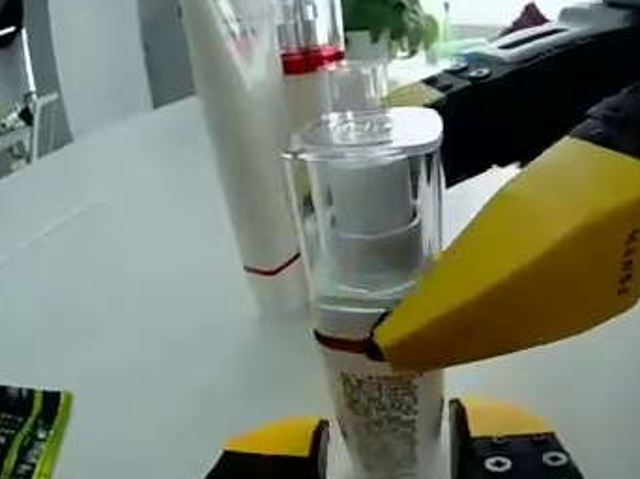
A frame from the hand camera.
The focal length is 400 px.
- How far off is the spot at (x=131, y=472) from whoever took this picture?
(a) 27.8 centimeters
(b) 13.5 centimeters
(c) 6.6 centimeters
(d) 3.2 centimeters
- (b) 13.5 centimeters
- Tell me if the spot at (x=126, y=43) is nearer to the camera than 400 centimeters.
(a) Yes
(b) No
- (a) Yes
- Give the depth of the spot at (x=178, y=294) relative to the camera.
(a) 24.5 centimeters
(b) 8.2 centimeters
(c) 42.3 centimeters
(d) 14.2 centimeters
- (a) 24.5 centimeters
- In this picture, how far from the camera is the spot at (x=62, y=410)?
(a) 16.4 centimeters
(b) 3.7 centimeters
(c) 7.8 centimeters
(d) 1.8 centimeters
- (a) 16.4 centimeters
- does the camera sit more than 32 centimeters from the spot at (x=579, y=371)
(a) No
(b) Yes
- (a) No
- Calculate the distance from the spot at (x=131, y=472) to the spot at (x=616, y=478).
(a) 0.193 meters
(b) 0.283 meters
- (a) 0.193 meters
